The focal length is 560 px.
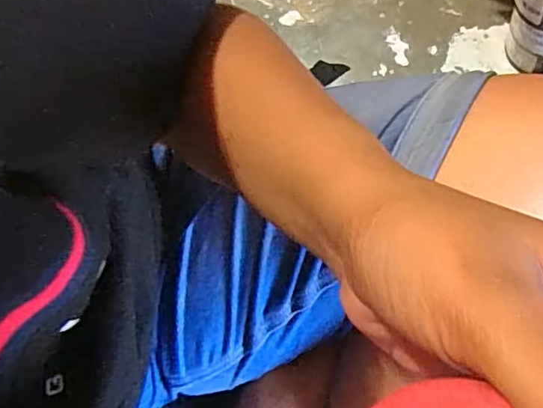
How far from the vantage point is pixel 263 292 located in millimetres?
389

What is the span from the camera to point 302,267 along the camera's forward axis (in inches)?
14.66

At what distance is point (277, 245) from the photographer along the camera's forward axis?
380mm

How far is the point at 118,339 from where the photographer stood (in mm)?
282

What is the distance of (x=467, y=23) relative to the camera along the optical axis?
60.6 cm

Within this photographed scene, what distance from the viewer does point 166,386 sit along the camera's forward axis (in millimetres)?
443

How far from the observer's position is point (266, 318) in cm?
39.1

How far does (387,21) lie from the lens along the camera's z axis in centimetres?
62.6

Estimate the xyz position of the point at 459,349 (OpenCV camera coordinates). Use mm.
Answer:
(39, 30, 114)

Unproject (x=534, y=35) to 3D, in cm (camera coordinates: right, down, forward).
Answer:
(24.9, -16.1, 49.2)

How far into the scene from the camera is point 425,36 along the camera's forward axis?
608 mm

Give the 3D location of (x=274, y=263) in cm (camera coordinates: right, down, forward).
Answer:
(0.4, 3.9, 38.3)
